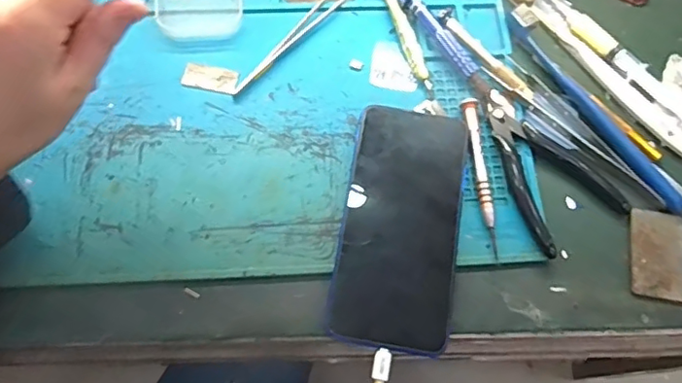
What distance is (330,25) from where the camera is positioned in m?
0.433

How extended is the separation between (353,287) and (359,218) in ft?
0.150

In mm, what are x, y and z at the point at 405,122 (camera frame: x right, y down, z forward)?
(45, -47, 396)

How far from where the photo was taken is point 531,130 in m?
0.407

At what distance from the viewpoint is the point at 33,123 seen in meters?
0.291

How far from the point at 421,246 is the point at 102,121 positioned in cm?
23.7

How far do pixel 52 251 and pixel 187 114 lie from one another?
0.127 metres

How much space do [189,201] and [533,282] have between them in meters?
0.233

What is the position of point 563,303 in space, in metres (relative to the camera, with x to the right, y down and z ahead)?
(0.143, 0.072, 0.367)

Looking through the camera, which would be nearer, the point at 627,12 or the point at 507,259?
the point at 507,259

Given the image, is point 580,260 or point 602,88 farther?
point 602,88

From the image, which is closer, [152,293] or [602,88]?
[152,293]

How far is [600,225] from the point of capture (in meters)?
0.391

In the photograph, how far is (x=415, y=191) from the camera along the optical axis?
1.237 ft

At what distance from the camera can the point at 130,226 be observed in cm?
37.4

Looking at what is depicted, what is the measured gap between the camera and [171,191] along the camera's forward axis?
384mm

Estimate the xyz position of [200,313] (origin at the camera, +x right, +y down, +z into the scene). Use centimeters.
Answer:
(-8.8, 7.6, 35.8)

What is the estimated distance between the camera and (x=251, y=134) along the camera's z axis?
1.316ft

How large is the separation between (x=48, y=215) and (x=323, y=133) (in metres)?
0.191

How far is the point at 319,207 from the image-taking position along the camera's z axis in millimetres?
383

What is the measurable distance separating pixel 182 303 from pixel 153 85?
160 mm
